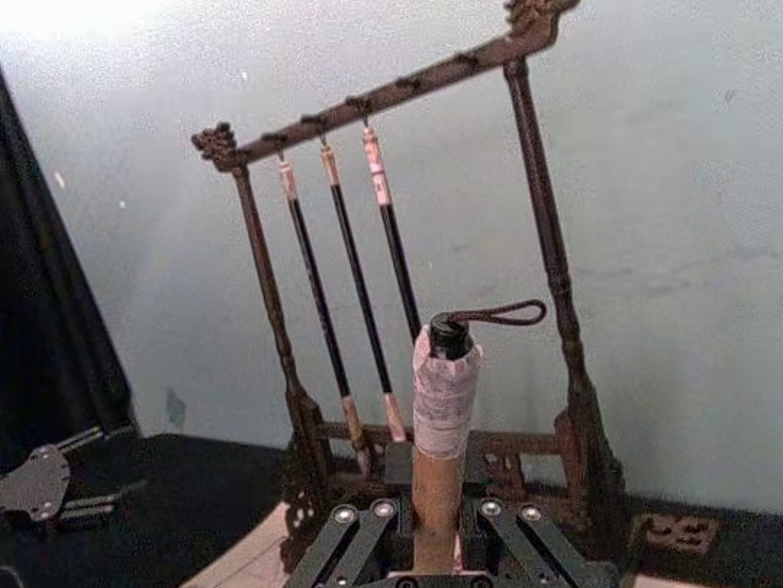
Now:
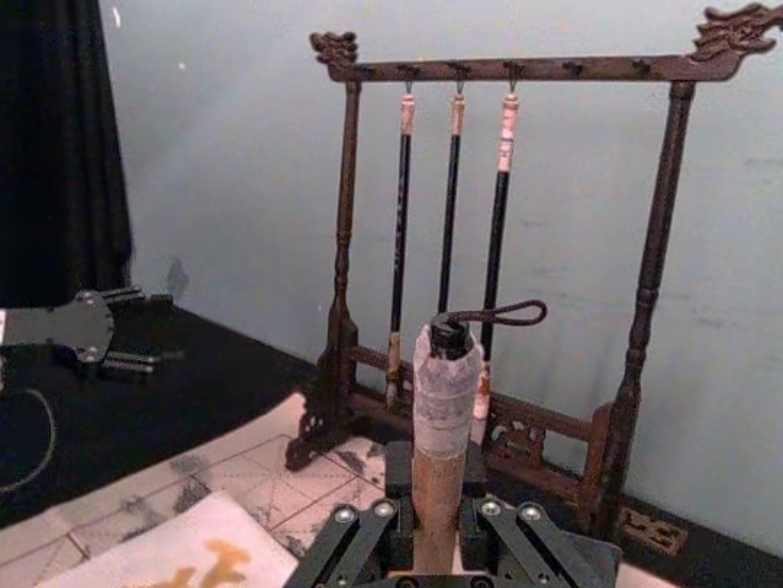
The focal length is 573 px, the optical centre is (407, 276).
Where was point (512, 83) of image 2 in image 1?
[365, 119]
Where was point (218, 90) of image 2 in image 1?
[157, 216]
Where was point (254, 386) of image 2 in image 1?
[255, 494]
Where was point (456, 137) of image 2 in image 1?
[335, 187]
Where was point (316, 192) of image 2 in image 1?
hidden
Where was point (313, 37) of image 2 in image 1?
[194, 138]
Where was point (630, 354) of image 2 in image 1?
[566, 349]
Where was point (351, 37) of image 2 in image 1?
[225, 126]
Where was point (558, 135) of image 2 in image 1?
[455, 154]
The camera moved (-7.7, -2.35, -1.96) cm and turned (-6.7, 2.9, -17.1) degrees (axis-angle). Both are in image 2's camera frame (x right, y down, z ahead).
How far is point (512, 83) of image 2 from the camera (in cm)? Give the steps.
Same point in image 1: (365, 119)
Lens distortion: small
Without the rotation = (365, 119) rotated by (6.7, -2.9, 17.1) degrees = (394, 34)
Parallax in x = 394 - 512 = -118 px
Pixels from centre = 394 - 407 = -13 px
Depth = (focal length * move right - pixels from centre * move ahead) / parallax = (573 * (-7.7) - (-13) * (-1.96)) / (-118) = (-4412.1 - 25.48) / (-118) = -4437.58 / (-118) = 37.6 cm
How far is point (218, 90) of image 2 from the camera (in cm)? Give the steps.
Same point in image 1: (157, 216)
Lens distortion: small
Without the rotation = (157, 216) rotated by (6.7, -2.9, 17.1) degrees = (155, 66)
Parallax in x = 155 - 218 = -63 px
Pixels from centre = 155 - 407 = -252 px
Depth = (focal length * move right - pixels from centre * move ahead) / parallax = (573 * (-7.7) - (-252) * (-1.96)) / (-63) = (-4412.1 - 493.92) / (-63) = -4906.02 / (-63) = 77.9 cm
